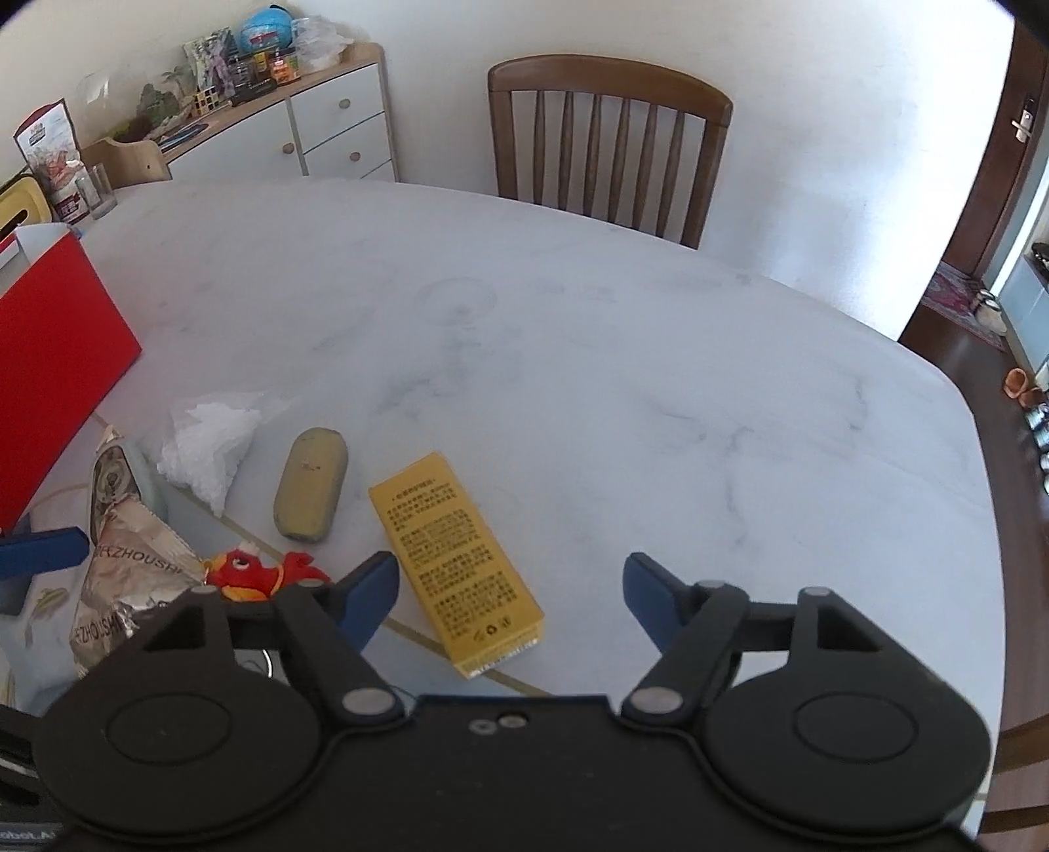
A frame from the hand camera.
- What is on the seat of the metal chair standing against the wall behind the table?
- The chair behind the table looks wooden, not metal, and its seat is hidden by the table.
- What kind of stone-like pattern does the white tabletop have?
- Marble
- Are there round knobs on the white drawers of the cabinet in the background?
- Yes, the white drawers have round knobs.
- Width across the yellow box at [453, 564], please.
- I'd estimate 3.1 centimeters.
